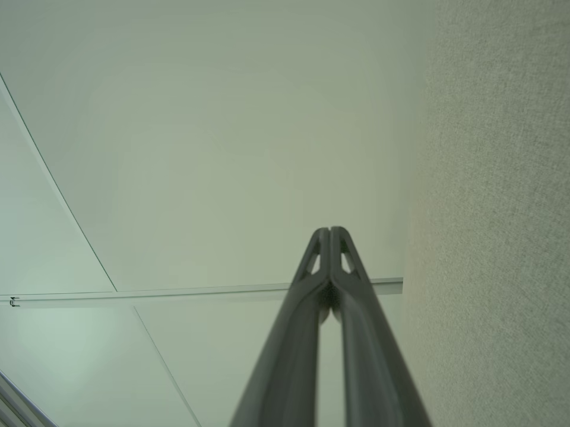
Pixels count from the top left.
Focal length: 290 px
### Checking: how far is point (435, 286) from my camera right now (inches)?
Approximately 10.9in

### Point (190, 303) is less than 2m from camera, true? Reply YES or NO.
YES

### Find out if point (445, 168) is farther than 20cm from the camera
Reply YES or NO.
YES

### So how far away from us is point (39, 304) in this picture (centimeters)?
Approximately 99.8cm

